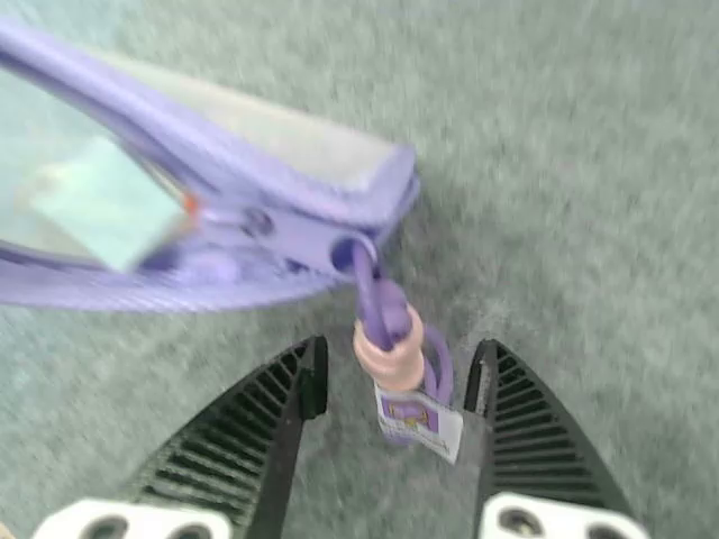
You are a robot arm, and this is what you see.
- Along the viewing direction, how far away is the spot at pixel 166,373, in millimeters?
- Around 243 millimeters.
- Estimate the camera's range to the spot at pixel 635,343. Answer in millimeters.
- About 225 millimeters.
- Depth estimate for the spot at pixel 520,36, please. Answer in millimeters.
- 302 millimeters, roughly.
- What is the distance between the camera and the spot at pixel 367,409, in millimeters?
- About 226 millimeters.
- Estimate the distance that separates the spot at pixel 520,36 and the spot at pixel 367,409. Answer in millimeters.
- Close to 233 millimeters.
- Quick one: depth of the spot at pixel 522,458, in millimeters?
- Close to 90 millimeters.
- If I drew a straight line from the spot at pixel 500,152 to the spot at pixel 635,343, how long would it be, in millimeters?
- Around 117 millimeters.
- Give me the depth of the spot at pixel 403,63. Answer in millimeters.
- It's roughly 304 millimeters from the lens.
